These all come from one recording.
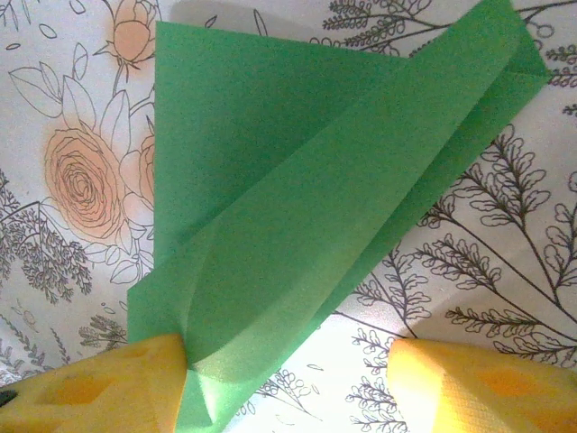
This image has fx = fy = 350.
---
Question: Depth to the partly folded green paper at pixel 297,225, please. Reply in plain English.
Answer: Maybe 82mm.

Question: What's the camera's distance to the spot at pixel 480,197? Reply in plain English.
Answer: Its depth is about 71mm.

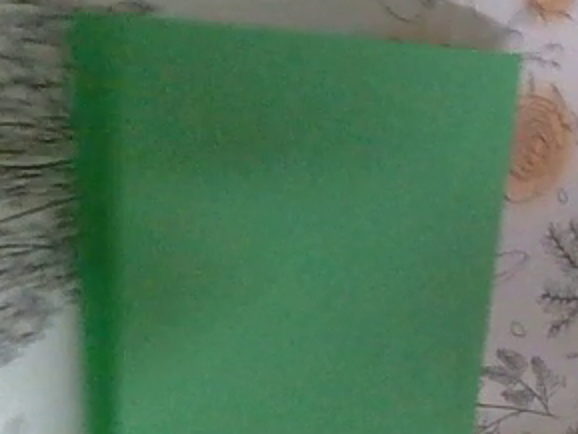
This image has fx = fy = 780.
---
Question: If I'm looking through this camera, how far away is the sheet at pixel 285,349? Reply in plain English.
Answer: Somewhere near 144mm.

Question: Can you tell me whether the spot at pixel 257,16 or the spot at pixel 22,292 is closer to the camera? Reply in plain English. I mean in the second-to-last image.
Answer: It looks like the spot at pixel 257,16 is nearer.

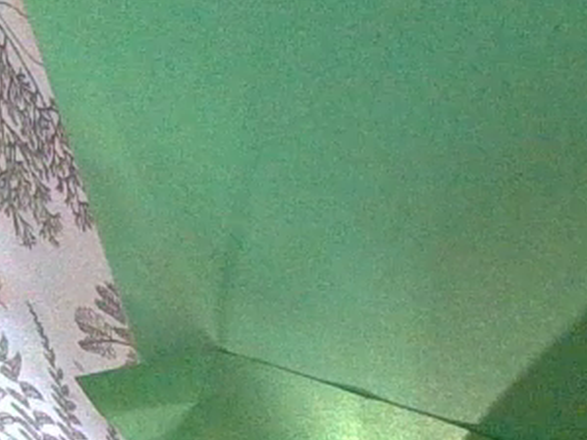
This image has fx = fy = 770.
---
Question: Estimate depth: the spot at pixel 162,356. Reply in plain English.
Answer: About 129mm from the camera.

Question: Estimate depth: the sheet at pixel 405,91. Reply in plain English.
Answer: It's 73mm away.

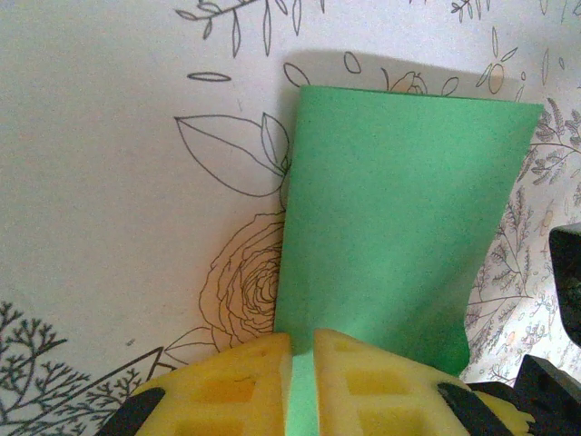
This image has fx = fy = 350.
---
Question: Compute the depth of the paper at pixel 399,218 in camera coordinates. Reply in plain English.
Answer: Estimated at 97mm.

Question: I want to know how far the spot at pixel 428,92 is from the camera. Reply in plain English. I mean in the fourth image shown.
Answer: Somewhere near 98mm.

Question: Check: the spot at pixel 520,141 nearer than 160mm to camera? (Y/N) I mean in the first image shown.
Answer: Y.

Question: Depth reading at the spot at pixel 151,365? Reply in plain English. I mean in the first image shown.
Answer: That's 73mm.

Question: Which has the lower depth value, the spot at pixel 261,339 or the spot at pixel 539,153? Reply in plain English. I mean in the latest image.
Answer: It looks like the spot at pixel 261,339 is nearer.

